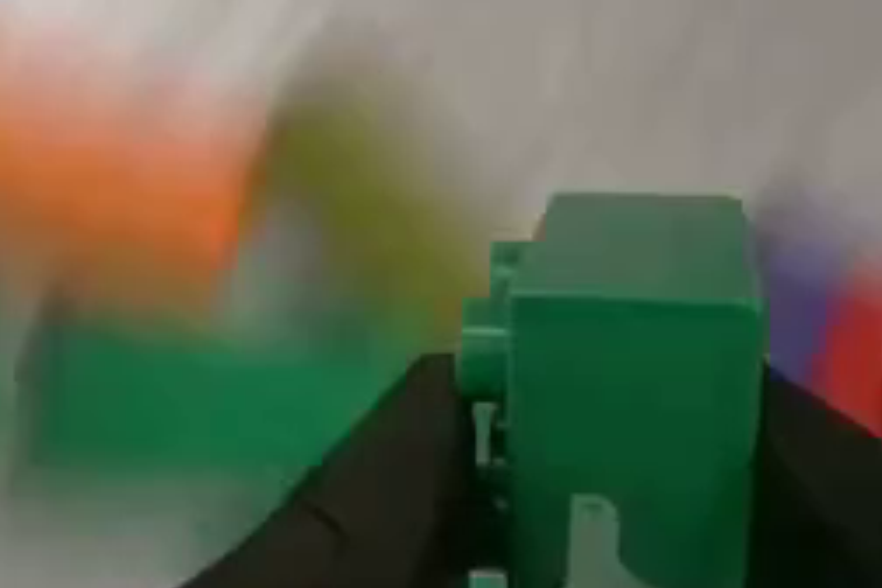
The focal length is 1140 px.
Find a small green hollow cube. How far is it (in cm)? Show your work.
Pixel: (617, 327)
Opposite edges: (503, 415), (754, 438)
Size in pixels = sqrt((754 - 503)**2 + (438 - 415)**2) = 252 px
Real size ~ 1.9 cm
Depth = focal length * real size / size in pixels = 1140 * 1.9 / 252 = 8.6 cm
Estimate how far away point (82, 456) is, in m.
0.166
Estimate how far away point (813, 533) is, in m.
0.071
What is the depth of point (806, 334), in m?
0.256
